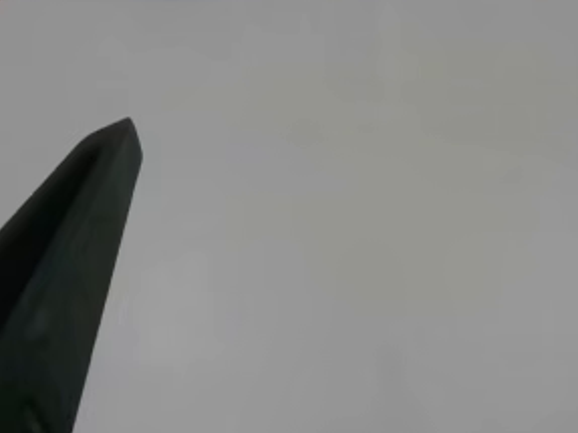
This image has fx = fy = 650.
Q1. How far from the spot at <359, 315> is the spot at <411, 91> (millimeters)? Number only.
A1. 152

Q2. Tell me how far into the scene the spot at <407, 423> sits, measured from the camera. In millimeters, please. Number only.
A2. 237

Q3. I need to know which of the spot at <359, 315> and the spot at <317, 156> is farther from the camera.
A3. spot at <317, 156>

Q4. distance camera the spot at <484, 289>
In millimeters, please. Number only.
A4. 271

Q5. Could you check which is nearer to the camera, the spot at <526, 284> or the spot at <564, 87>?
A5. spot at <526, 284>

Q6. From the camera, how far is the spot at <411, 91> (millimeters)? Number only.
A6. 363

